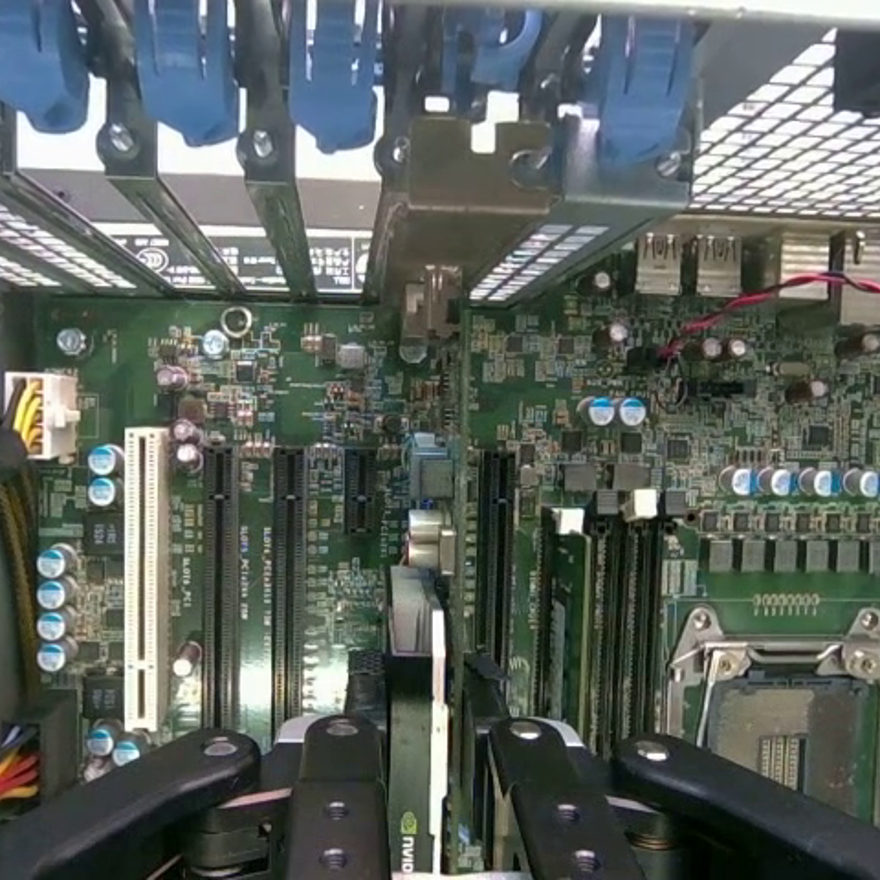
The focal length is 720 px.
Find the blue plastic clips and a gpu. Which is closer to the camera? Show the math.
Blue plastic clips: at (336, 63), depth ≈ 9.2 cm
Gpu: at (417, 681), depth ≈ 13.2 cm
Comparison: 9.2 < 13.2
Closer to the camera: blue plastic clips
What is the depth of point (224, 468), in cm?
21.3
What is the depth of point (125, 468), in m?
0.20
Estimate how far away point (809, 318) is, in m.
0.21
